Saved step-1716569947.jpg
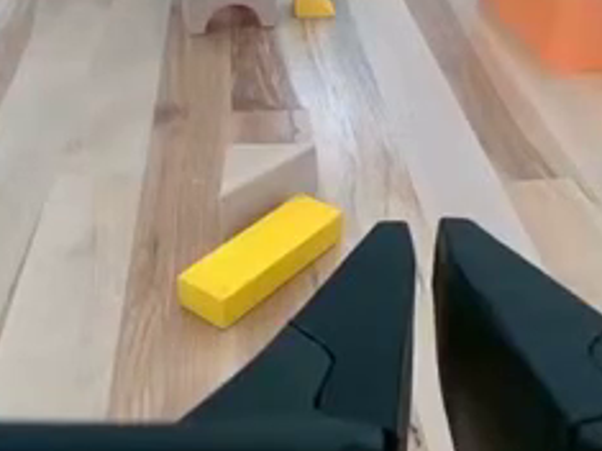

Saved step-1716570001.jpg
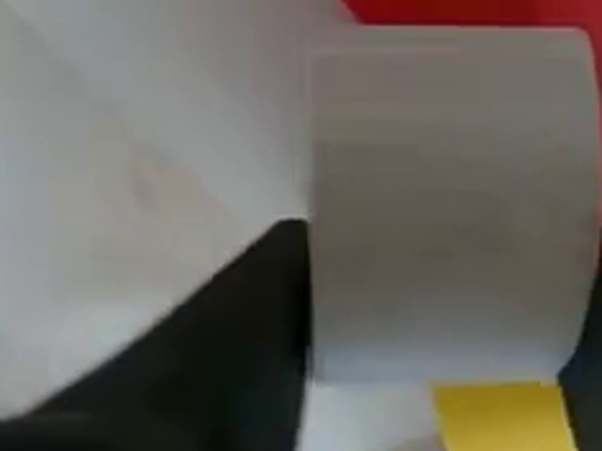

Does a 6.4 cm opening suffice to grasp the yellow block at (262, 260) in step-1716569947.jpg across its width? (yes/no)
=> yes
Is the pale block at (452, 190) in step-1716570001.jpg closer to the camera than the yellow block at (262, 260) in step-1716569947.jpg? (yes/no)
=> yes
